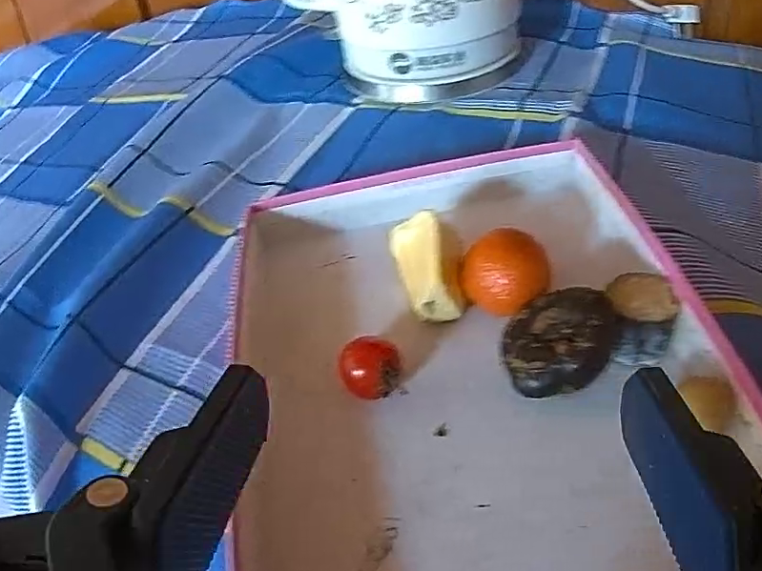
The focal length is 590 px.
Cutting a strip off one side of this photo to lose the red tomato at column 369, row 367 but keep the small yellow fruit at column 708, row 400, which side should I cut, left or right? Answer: Left.
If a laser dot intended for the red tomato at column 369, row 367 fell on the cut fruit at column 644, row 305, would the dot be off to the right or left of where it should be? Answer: Right.
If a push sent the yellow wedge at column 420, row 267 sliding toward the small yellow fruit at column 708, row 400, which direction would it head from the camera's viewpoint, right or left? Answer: Right.
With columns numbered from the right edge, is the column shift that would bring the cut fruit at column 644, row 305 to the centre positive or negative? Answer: Positive.
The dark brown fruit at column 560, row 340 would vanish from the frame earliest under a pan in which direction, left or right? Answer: Left.
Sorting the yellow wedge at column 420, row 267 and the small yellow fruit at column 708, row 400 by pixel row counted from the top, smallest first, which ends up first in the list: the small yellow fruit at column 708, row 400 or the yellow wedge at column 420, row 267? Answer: The yellow wedge.
